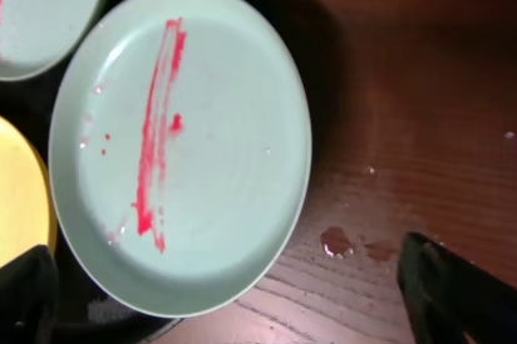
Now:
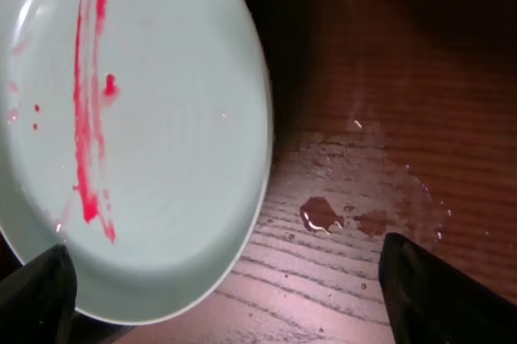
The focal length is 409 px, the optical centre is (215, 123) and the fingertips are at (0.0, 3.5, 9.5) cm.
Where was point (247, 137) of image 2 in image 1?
[286, 170]
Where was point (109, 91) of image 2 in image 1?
[175, 127]
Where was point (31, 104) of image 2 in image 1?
[103, 134]
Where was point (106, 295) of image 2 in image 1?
[151, 295]
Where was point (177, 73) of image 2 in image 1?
[234, 117]
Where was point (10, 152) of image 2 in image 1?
[78, 172]
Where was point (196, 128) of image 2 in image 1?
[245, 161]
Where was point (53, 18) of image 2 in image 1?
[133, 67]
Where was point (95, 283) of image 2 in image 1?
[141, 285]
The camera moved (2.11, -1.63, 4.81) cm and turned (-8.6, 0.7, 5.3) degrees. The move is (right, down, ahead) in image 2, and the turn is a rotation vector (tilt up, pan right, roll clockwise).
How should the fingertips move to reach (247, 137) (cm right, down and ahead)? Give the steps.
Match in image 1: (286, 170)
Lens distortion: small
With the camera's turn undone = (286, 170) rotated by (8.6, -0.7, -5.3) degrees = (282, 102)
Parallax in x = 282 - 247 = 35 px
Pixels from centre = 282 - 215 = 67 px
Depth = (focal length * move right - pixels from centre * move ahead) / parallax = (409 * 2.11 - 67 * 4.81) / 35 = (862.99 - 322.27) / 35 = 540.72 / 35 = 15.4 cm
Right of the camera = (x - centre x) * depth / focal length = (247 - 215) * 15.4 / 409 = 1.2 cm
Down from the camera = (y - centre y) * depth / focal length = (137 - 123) * 15.4 / 409 = 0.5 cm
From the fingertips = (right, down, depth) - fingertips = (1.2, 0.5, 15.4) - (0.0, 3.5, 9.5) = (1.2, -3.0, 5.9) cm
Is that point where the fingertips would close? no
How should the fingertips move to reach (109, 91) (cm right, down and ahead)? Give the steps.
Match in image 1: (175, 127)
Lens distortion: small
With the camera's turn undone = (175, 127) rotated by (8.6, -0.7, -5.3) degrees = (167, 69)
Parallax in x = 167 - 109 = 58 px
Pixels from centre = 167 - 215 = -48 px
Depth = (focal length * move right - pixels from centre * move ahead) / parallax = (409 * 2.11 - (-48) * 4.81) / 58 = (862.99 - (-230.88)) / 58 = 1093.87 / 58 = 18.9 cm
Right of the camera = (x - centre x) * depth / focal length = (109 - 215) * 18.9 / 409 = -4.9 cm
Down from the camera = (y - centre y) * depth / focal length = (91 - 123) * 18.9 / 409 = -1.5 cm
From the fingertips = (right, down, depth) - fingertips = (-4.9, -1.5, 18.9) - (0.0, 3.5, 9.5) = (-4.9, -5.0, 9.4) cm
Is that point where the fingertips would close? no
